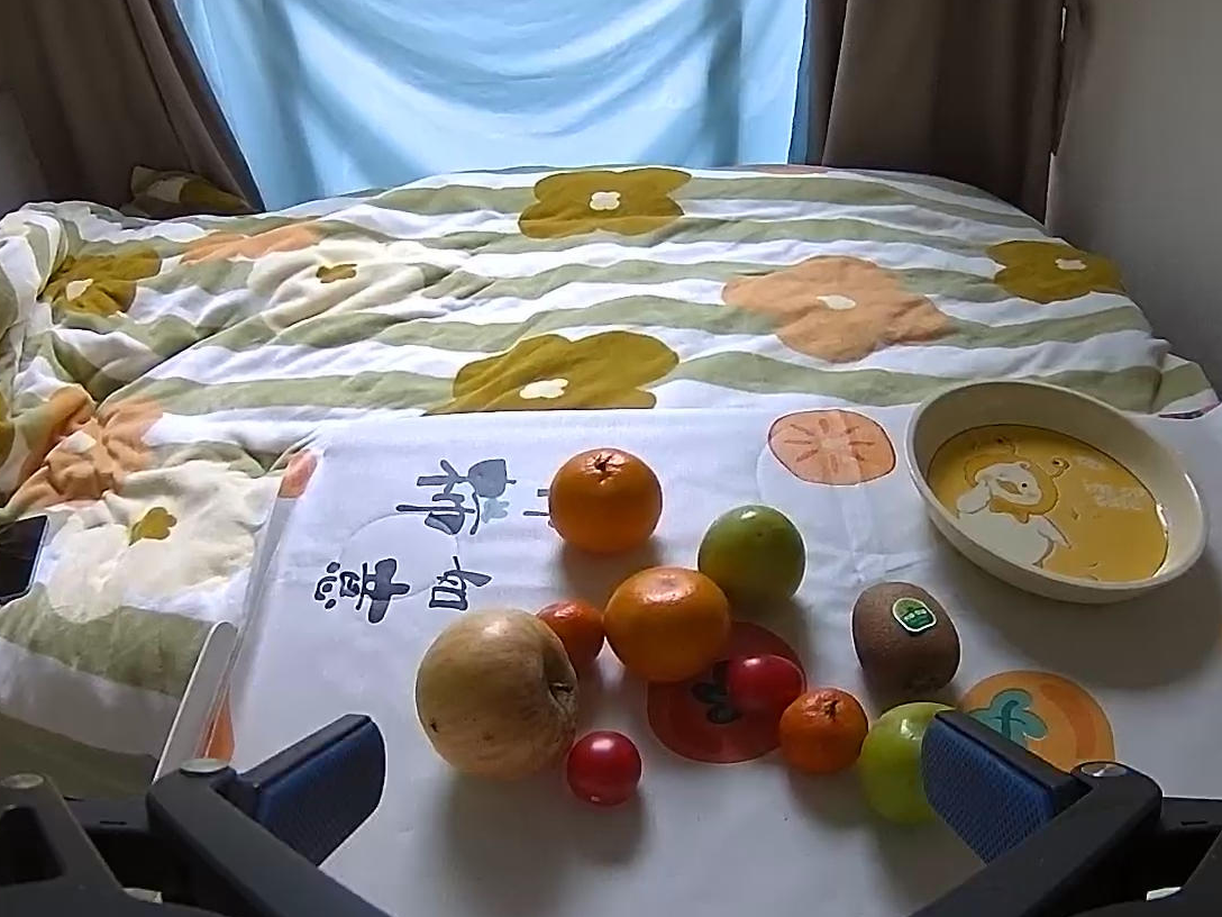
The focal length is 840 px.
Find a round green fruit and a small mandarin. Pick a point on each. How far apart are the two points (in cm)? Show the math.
Round green fruit: pixel (751, 554), depth ≈ 40.5 cm
Small mandarin: pixel (821, 731), depth ≈ 34.5 cm
Gap in the image plane ≈ 7.7 cm
Depth gap = 40.5 − 34.5 = 6.0 cm
Total distance = √(gap in the image plane² + depth gap²) = √(7.7² + 6.0²) = 9.8 cm
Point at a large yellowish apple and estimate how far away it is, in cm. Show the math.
Position in the image: (495, 693)
Edge pixels: (495, 609), (495, 779)
Size in pixels = 779 − 609 = 170 px
Actual size ≈ 7.0 cm
Depth = focal length × actual size / size in pixels = 840 × 7.0 / 170 = 34.6 cm
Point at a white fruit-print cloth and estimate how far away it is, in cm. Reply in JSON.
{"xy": [780, 854], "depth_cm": 32.9}
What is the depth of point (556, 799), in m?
0.350
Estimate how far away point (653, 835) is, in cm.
33.7
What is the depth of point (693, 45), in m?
1.521
